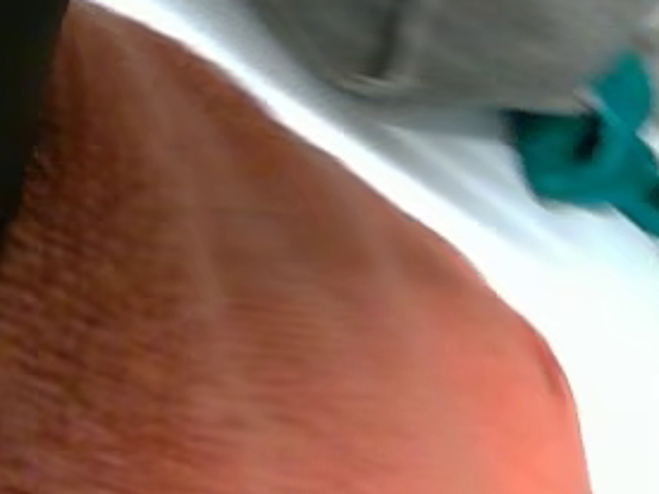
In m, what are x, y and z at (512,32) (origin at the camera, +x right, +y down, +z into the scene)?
(0.080, -0.095, 0.407)

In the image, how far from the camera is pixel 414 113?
0.40 meters

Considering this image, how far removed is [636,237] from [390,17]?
0.28 m

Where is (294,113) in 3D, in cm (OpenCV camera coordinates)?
(-1.1, -4.6, 32.8)

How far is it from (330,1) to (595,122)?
0.17 m

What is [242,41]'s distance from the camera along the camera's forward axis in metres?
0.33

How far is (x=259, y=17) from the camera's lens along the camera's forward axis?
0.34m

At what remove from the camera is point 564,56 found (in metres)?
0.42

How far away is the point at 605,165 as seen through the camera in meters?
0.46

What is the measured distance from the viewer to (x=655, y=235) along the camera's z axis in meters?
0.59

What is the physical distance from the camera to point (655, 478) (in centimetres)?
42.0

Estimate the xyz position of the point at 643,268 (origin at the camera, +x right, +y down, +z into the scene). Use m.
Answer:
(0.194, 0.013, 0.563)

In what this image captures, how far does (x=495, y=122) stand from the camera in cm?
46.8

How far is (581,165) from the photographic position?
1.497 feet
